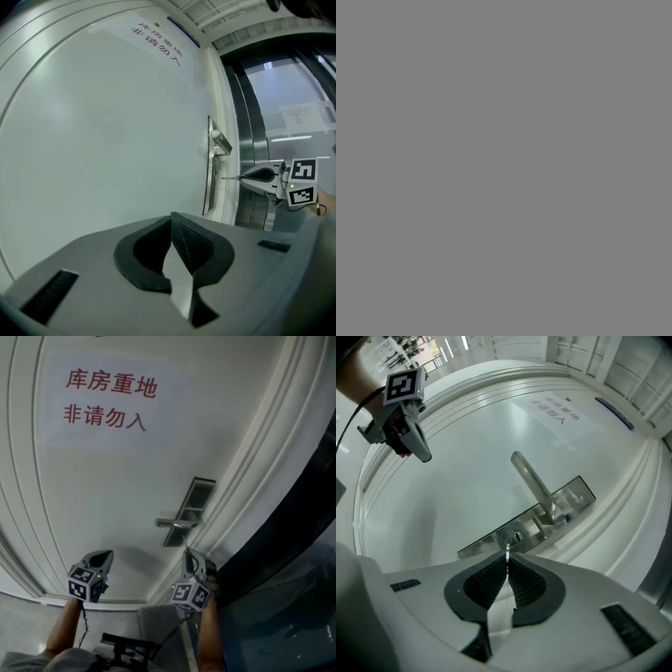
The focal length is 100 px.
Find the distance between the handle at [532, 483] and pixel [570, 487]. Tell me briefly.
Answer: About 11.5 cm.
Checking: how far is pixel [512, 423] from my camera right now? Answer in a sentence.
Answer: It's about 26.1 cm away.
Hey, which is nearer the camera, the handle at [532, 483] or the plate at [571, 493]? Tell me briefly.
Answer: Closer: the handle
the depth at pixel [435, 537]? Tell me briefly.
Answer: Roughly 22.2 cm from the viewpoint.
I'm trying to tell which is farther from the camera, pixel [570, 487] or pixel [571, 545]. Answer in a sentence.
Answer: Pixel [570, 487] is deeper.
